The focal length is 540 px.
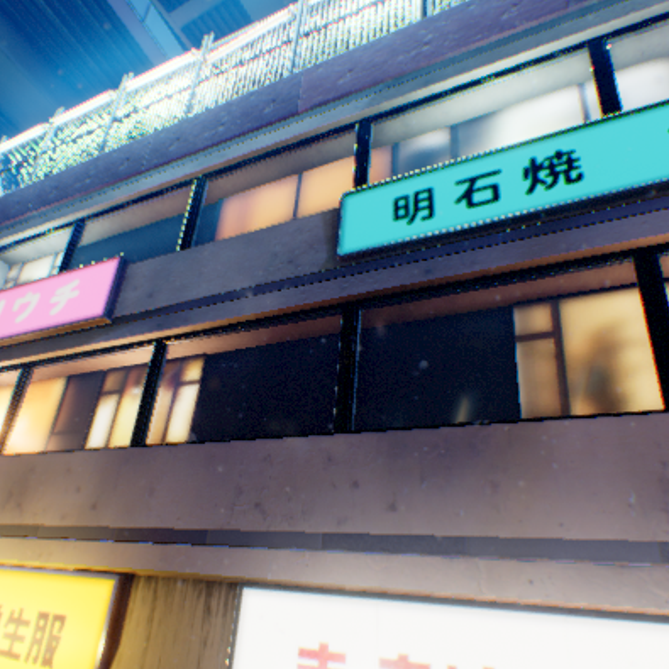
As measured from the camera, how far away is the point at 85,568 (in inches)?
233

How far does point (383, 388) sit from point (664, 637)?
320 cm

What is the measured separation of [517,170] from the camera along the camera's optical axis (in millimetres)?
5970

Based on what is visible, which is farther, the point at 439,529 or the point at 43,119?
the point at 43,119

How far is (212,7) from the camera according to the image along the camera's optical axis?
19.5 meters

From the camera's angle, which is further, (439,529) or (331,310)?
(331,310)

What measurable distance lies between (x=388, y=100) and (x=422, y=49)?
869 millimetres

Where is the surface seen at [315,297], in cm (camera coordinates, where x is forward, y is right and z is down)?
(627, -25, -41)

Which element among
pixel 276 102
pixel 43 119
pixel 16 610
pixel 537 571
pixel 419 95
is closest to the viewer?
pixel 537 571

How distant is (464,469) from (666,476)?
1.38 meters

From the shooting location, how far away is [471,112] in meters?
7.62

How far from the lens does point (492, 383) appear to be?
223 inches

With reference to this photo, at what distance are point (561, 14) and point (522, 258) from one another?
3486mm

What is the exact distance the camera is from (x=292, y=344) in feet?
22.7

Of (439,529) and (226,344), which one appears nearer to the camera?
(439,529)

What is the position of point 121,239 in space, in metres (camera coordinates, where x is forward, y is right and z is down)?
(9.77, -3.98, -1.74)

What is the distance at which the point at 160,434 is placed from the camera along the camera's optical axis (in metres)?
6.96

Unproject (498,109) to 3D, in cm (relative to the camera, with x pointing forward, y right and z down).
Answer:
(753, 205, -287)

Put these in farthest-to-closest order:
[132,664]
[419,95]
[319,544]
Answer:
[419,95] → [132,664] → [319,544]

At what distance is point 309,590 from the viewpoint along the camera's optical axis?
4687mm

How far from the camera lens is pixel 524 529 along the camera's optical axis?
4.24m

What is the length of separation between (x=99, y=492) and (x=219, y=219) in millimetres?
4713

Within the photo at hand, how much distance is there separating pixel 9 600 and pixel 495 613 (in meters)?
5.51
